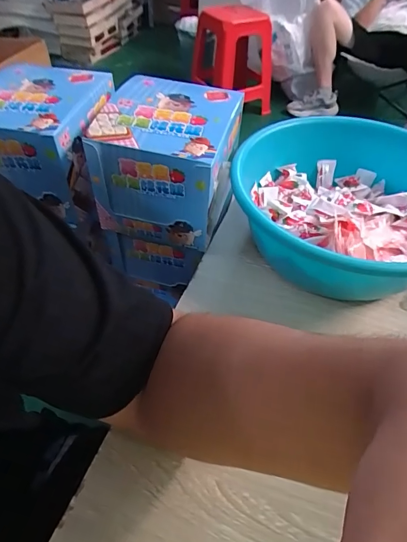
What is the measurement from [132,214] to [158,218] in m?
0.034

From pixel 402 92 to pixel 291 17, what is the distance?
59.5cm

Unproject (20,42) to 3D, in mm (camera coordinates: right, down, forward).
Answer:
(-739, -925, 1559)

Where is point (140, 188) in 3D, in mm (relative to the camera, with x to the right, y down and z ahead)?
(-72, -94, 440)

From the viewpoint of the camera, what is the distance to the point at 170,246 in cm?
51.5

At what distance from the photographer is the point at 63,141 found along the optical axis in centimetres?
43.8

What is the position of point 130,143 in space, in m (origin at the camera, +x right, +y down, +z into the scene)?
(-0.078, -0.135, 0.408)

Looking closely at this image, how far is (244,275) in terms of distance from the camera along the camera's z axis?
0.473 m

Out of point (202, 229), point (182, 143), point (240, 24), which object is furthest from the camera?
point (240, 24)

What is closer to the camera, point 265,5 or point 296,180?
point 296,180

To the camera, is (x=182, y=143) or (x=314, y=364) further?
(x=182, y=143)

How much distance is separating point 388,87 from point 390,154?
1.518 meters

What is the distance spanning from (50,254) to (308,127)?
40.7cm

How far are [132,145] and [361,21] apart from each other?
1.708 m

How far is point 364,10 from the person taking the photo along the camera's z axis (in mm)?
1568

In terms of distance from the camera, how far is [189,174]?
40.9 centimetres

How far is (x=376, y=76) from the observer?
174.3cm

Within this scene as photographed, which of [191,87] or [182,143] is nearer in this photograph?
[182,143]

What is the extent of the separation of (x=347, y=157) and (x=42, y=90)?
414 mm

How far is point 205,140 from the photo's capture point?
1.340ft

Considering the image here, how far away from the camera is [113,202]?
0.467m

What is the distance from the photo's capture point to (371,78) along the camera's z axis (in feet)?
5.760

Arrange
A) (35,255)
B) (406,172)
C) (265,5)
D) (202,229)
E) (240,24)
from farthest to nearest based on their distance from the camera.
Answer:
(265,5) > (240,24) > (406,172) > (202,229) > (35,255)
